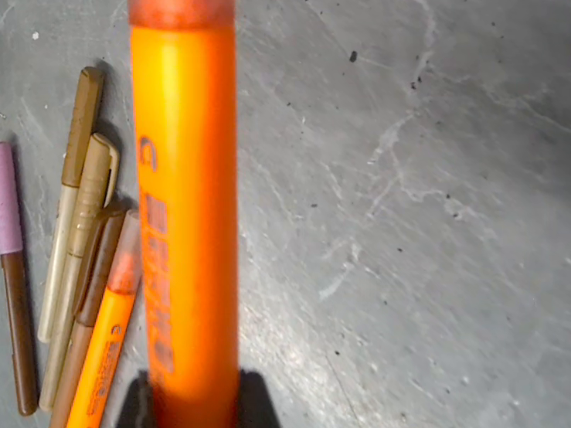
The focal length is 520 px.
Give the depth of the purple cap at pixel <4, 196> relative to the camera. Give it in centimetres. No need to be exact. 27
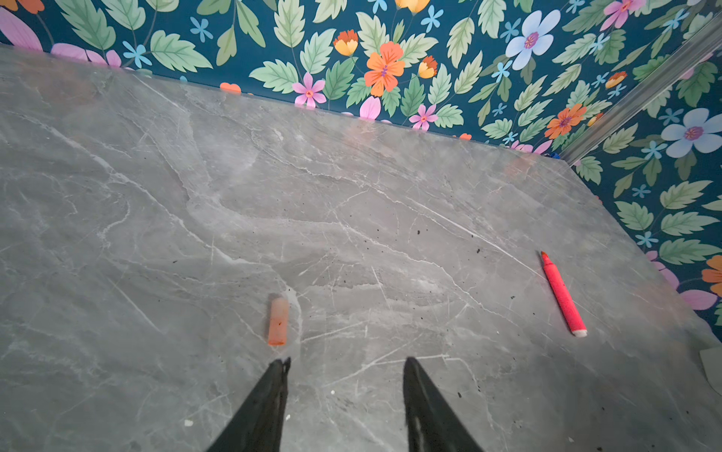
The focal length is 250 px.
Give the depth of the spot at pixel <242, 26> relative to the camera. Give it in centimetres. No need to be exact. 37
